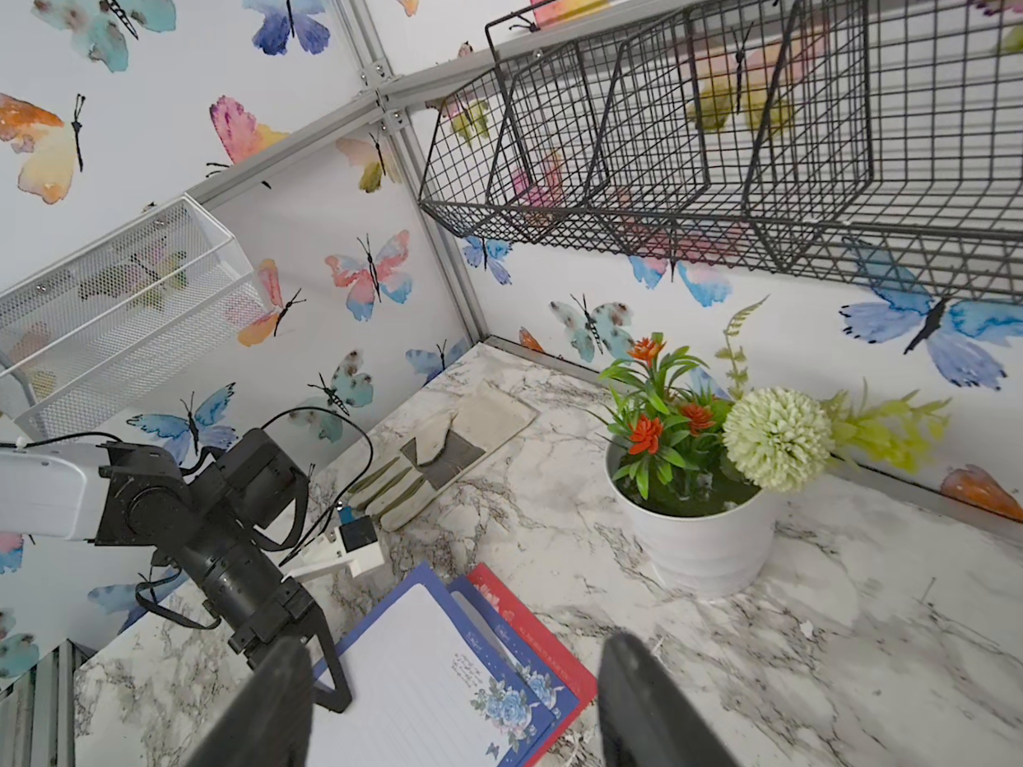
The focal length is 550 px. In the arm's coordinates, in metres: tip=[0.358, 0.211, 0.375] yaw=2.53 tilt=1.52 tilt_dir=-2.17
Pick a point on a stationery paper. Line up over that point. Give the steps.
Stationery paper: pixel (417, 755)
Going straight down, the gripper lands: below the picture
Error right in the picture ≈ -0.152 m
Error up in the picture ≈ 0.180 m
Picture right, in the arm's axes = (cos(yaw), sin(yaw)) = (cos(2.53), sin(2.53)) = (-0.819, 0.574)
Picture up, in the arm's axes = (-sin(yaw), cos(yaw)) = (-0.574, -0.819)
Move = error right × picture right + error up × picture up = -0.152 × (-0.819, 0.574) + 0.180 × (-0.574, -0.819) = (0.021, -0.235) m
New position = tip + move = (0.358, 0.211) + (0.021, -0.235) = (0.379, -0.024) m
Length of the move = √(0.021² + (-0.235)²) = 0.236 m
Lined up before the move (within 0.02 m)? 0.236 ≥ 0.02, so no
